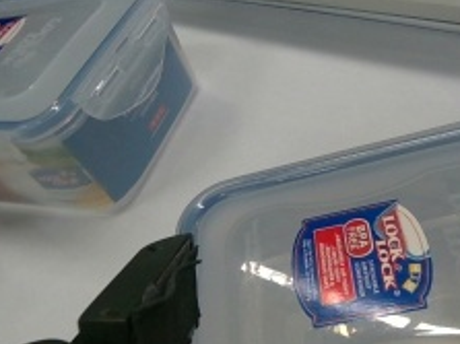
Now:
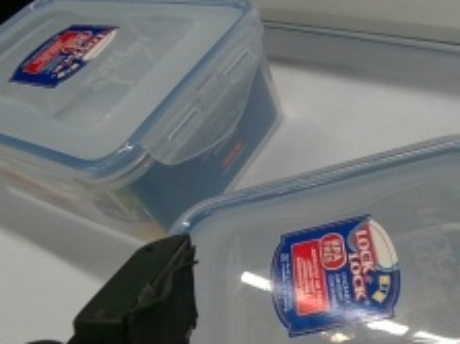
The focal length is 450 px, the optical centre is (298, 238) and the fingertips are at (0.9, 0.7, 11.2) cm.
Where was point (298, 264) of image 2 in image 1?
[321, 251]
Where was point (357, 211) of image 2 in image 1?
[383, 196]
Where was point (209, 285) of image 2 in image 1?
[223, 274]
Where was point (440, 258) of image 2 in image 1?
out of view
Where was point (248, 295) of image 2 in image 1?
[266, 283]
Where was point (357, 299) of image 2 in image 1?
[386, 289]
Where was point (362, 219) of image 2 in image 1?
[388, 204]
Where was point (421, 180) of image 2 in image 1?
[451, 164]
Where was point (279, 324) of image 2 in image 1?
[302, 314]
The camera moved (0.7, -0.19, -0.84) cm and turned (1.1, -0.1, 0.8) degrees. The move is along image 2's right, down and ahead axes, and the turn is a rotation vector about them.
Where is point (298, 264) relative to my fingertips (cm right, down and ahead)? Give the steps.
In image 1: (321, 251)
Lens distortion: small
Without the rotation = (321, 251) rotated by (-1.1, 0.1, -0.8) degrees = (322, 259)
Parallax in x = 322 - 298 = 24 px
Pixels from centre = 322 - 298 = 24 px
Depth = (focal length · move right - pixels from centre · move ahead) / parallax = (450 · 0.7 - 24 · (-0.84)) / 24 = (315 - (-20.16)) / 24 = 335.16 / 24 = 14.0 cm
Right of the camera = (x - centre x) · depth / focal length = (298 - 298) · 14.0 / 450 = 0.0 cm
Down from the camera = (y - centre y) · depth / focal length = (264 - 238) · 14.0 / 450 = 0.8 cm
Offset = (right, down, depth) - fingertips = (0.0, 0.8, 14.0) - (0.9, 0.7, 11.2) = (-0.9, 0.1, 2.8) cm
Would the fingertips close on that exact spot? no
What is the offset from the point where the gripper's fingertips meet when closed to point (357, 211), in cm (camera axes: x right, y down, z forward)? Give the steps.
In image 1: (383, 196)
Lens distortion: small
Without the rotation = (383, 196) rotated by (-1.1, 0.1, -0.8) degrees = (383, 204)
Parallax in x = 383 - 357 = 26 px
Pixels from centre = 383 - 298 = 85 px
Depth = (focal length · move right - pixels from centre · move ahead) / parallax = (450 · 0.7 - 85 · (-0.84)) / 26 = (315 - (-71.4)) / 26 = 386.4 / 26 = 14.9 cm
Right of the camera = (x - centre x) · depth / focal length = (357 - 298) · 14.9 / 450 = 2.0 cm
Down from the camera = (y - centre y) · depth / focal length = (211 - 238) · 14.9 / 450 = -0.9 cm
Offset = (right, down, depth) - fingertips = (2.0, -0.9, 14.9) - (0.9, 0.7, 11.2) = (1.1, -1.6, 3.7) cm
Would the fingertips close on that exact spot? no
